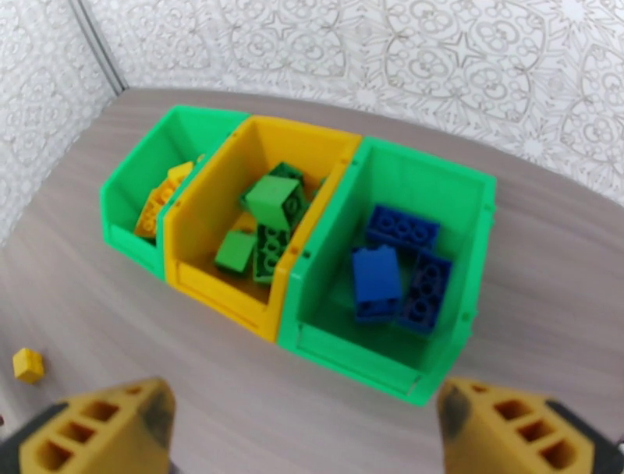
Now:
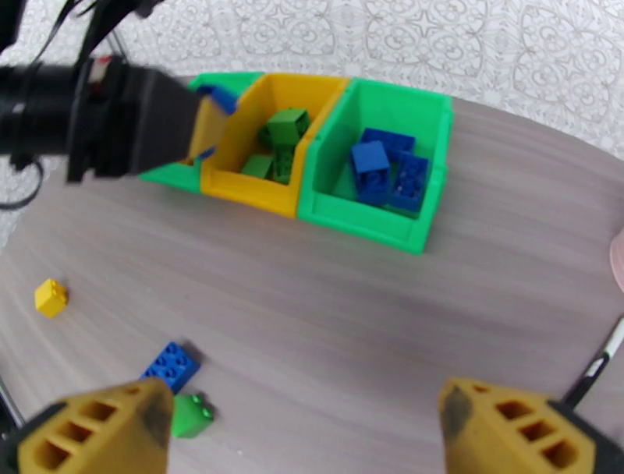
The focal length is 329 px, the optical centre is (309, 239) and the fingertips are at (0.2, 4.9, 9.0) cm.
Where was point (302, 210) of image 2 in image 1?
[283, 342]
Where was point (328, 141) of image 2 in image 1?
[321, 254]
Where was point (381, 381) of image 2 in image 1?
out of view
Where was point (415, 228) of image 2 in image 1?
[423, 381]
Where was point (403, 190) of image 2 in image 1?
[415, 310]
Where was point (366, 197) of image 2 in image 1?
[366, 321]
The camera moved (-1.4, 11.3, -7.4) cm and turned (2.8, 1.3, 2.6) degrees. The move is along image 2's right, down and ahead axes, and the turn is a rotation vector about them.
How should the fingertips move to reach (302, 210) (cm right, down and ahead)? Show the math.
In image 1: (283, 342)
Lens distortion: small
Corrected for the turn = (283, 342) rotated by (-2.8, -1.3, -2.6) degrees = (280, 361)
Shift in y = 361 - 210 = 151 px
Pixels from centre = 361 - 239 = 122 px
Depth = (focal length * move down - pixels from centre * move ahead) / shift = (329 * 11.3 - 122 * (-7.4)) / 151 = (3717.7 - (-902.8)) / 151 = 4620.5 / 151 = 30.6 cm
Right of the camera = (x - centre x) * depth / focal length = (302 - 309) * 30.6 / 329 = -0.7 cm
Down from the camera = (y - centre y) * depth / focal length = (210 - 239) * 30.6 / 329 = -2.7 cm
Offset = (right, down, depth) - fingertips = (-0.7, -2.7, 30.6) - (0.2, 4.9, 9.0) = (-0.9, -7.6, 21.6) cm
Between the fingers? no
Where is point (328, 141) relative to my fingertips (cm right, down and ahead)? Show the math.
In image 1: (321, 254)
Lens distortion: small
Corrected for the turn = (321, 254) rotated by (-2.8, -1.3, -2.6) degrees = (315, 270)
Shift in y = 270 - 141 = 129 px
Pixels from centre = 270 - 239 = 31 px
Depth = (focal length * move down - pixels from centre * move ahead) / shift = (329 * 11.3 - 31 * (-7.4)) / 129 = (3717.7 - (-229.4)) / 129 = 3947.1 / 129 = 30.6 cm
Right of the camera ≈ 1.8 cm
Down from the camera ≈ -9.4 cm
Offset = (right, down, depth) - fingertips = (1.8, -9.4, 30.6) - (0.2, 4.9, 9.0) = (1.6, -14.3, 21.6) cm
Between the fingers? no
